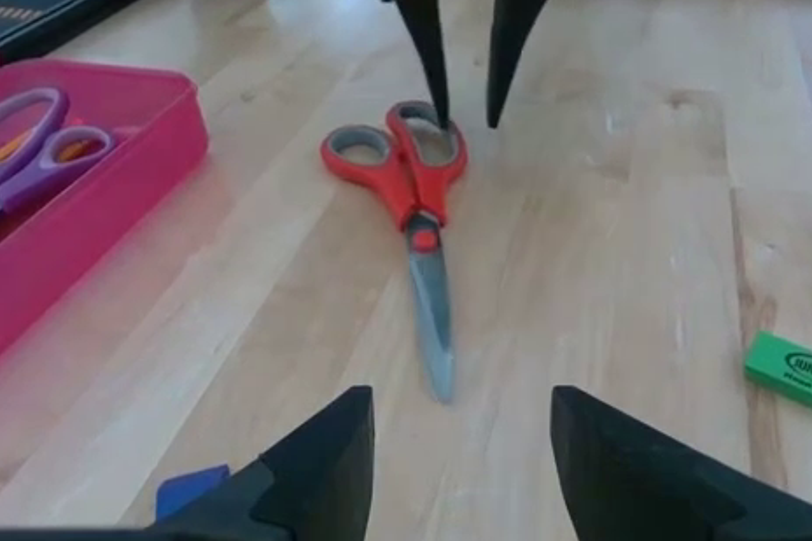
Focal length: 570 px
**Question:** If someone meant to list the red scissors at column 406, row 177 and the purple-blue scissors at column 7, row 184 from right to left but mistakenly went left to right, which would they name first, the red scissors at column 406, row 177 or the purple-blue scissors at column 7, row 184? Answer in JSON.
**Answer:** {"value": "the purple-blue scissors"}

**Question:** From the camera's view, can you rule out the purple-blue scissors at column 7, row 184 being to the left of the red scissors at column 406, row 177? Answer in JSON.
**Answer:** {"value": "no"}

